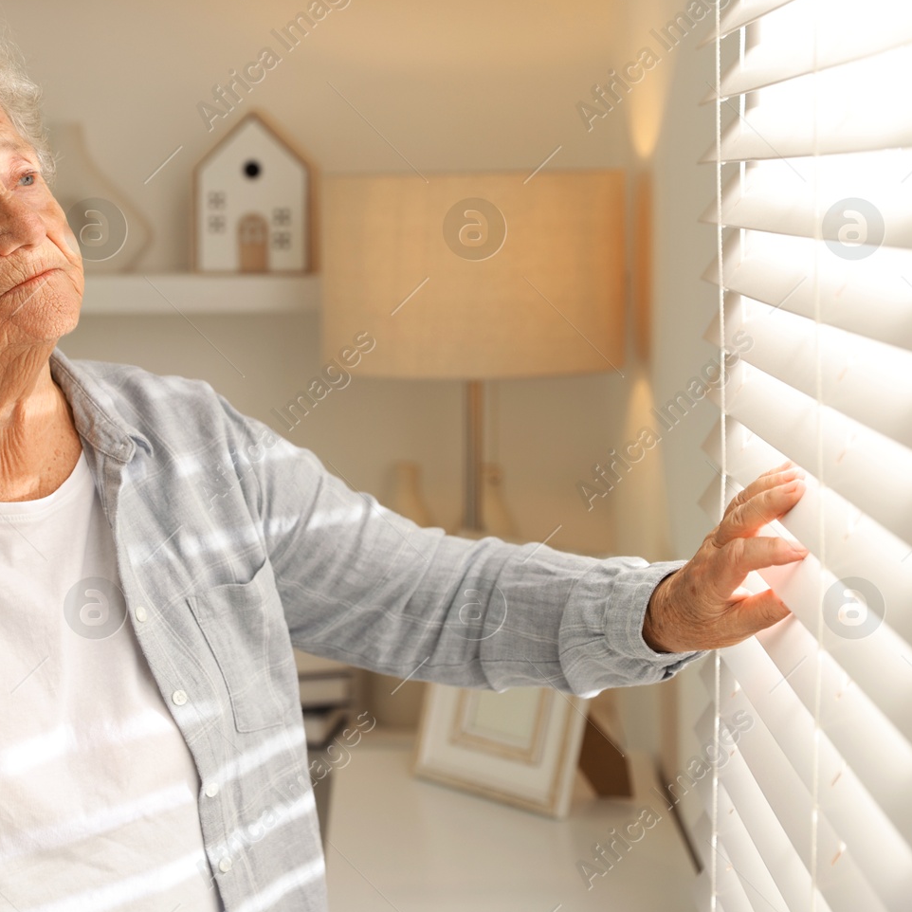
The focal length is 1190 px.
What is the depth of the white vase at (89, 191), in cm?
231.6
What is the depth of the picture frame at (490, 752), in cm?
176.3
